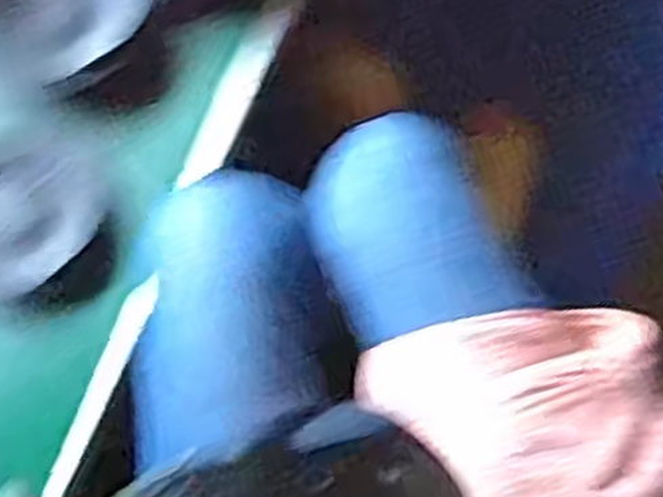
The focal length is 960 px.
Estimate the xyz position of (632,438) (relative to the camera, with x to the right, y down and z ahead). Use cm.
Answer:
(16.6, 10.5, 53.8)

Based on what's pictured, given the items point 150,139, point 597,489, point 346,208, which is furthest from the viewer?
point 150,139

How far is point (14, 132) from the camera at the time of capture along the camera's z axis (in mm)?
670

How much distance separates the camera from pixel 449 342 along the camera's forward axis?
0.562 meters

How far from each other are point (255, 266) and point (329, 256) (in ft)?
0.168

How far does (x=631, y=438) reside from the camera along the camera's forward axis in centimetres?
53.8

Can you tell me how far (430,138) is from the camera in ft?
2.115

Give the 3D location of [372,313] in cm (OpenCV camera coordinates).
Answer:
(2.6, 4.1, 60.6)

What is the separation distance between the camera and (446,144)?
2.130ft

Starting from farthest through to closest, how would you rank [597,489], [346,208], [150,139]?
1. [150,139]
2. [346,208]
3. [597,489]

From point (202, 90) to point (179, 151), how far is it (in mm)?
47

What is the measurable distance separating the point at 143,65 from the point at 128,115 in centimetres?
3.7

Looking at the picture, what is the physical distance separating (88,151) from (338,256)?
20.3cm

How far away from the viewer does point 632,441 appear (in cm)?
53.8

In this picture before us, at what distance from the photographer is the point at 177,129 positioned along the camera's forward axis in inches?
27.18

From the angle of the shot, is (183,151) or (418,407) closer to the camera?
(418,407)

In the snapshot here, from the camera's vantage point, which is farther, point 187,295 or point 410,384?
point 187,295

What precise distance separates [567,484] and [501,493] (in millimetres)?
37

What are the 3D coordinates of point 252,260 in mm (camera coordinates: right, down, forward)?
(-52, 8, 638)

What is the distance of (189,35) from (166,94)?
4.6 cm

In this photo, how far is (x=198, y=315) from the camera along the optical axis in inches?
24.51

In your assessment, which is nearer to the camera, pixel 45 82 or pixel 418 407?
pixel 418 407

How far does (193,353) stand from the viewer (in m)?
0.611
